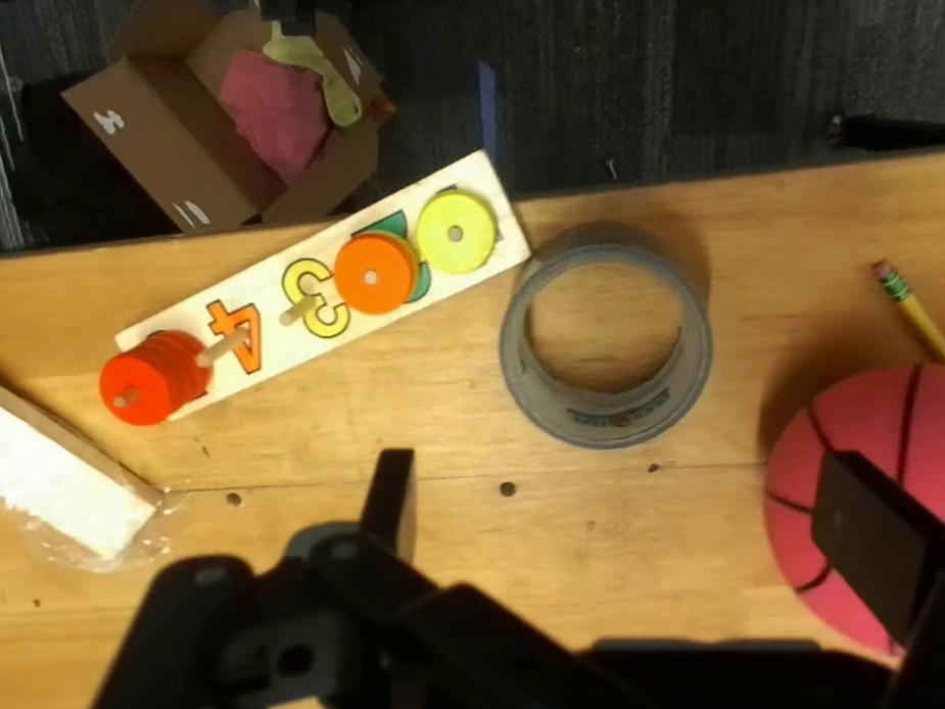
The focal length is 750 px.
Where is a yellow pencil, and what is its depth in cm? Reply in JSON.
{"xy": [885, 272], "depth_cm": 33.1}
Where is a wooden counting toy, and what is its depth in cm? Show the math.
Pixel: (430, 241)
Endpoints: (103, 398), (509, 202)
Apparent size = √((509 - 103)² + (398 - 202)²) = 451 px
Physical size ≈ 20.9 cm
Depth = focal length · physical size / apparent size = 750 · 20.9 / 451 = 34.8 cm
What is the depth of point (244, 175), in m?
1.11
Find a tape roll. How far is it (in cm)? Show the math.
Pixel: (594, 420)
Endpoints: (521, 409), (682, 275)
Apparent size = √((682 - 521)² + (409 - 275)²) = 209 px
Physical size ≈ 8.9 cm
Depth = focal length · physical size / apparent size = 750 · 8.9 / 209 = 31.9 cm
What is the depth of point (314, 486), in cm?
42.0
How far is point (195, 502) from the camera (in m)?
0.43
